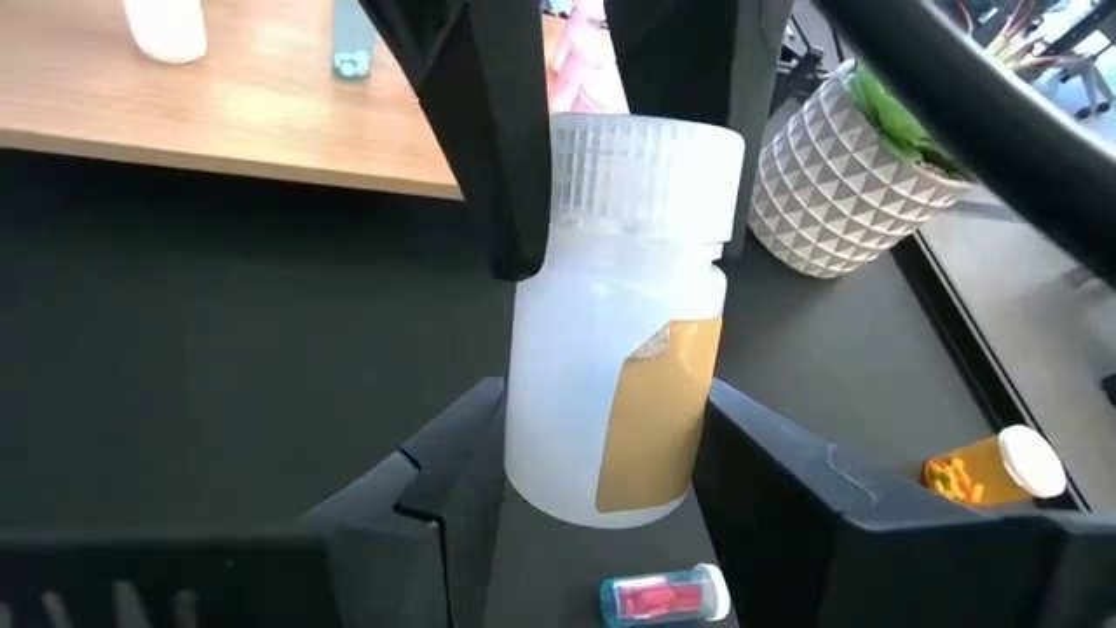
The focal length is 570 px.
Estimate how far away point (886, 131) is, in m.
0.373
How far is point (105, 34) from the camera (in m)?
0.299
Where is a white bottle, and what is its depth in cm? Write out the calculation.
Location: (621, 299)
Edge pixels: (589, 526), (644, 118)
Size in the image = √((644 - 589)² + (526 - 118)²) = 412 px
Real size ≈ 6.1 cm
Depth = focal length × real size / size in the image = 570 × 6.1 / 412 = 8.4 cm
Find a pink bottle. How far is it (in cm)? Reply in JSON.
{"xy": [586, 93], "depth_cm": 39.1}
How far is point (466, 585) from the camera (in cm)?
7.4
